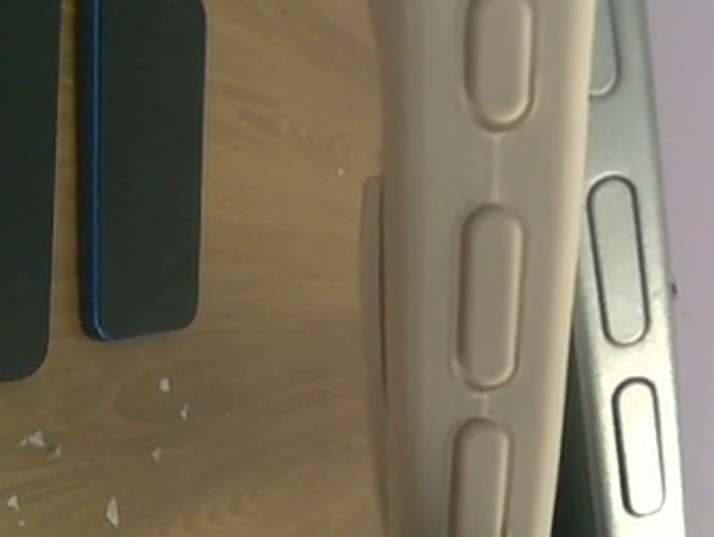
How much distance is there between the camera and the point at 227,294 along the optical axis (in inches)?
17.33

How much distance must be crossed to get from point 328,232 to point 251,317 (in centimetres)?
11.0

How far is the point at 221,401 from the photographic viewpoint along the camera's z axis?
0.437 metres

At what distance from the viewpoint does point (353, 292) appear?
59.9 centimetres

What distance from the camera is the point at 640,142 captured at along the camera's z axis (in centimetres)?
6.4

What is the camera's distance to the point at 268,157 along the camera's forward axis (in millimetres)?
473

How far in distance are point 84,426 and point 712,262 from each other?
534 millimetres

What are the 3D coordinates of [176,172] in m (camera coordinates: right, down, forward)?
(-0.076, -0.040, 0.378)

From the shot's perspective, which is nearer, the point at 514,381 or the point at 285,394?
the point at 514,381

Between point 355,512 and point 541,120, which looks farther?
point 355,512

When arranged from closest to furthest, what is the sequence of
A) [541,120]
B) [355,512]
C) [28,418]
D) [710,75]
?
[541,120], [28,418], [355,512], [710,75]

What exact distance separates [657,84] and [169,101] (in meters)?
0.475

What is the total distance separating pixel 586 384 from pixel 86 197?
0.971ft

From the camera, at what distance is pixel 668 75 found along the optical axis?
0.699m

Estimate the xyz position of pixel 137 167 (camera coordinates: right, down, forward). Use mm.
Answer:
(-86, -39, 354)

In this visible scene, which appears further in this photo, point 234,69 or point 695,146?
point 695,146

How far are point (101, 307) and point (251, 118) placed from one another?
0.154 m

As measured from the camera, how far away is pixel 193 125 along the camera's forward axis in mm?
388

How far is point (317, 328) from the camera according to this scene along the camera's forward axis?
54.3cm

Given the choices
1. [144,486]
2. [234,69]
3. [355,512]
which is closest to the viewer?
[144,486]

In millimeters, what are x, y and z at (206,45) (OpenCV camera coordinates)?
(-65, -97, 395)

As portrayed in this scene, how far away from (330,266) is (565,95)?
511 millimetres

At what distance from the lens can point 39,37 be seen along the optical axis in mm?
303
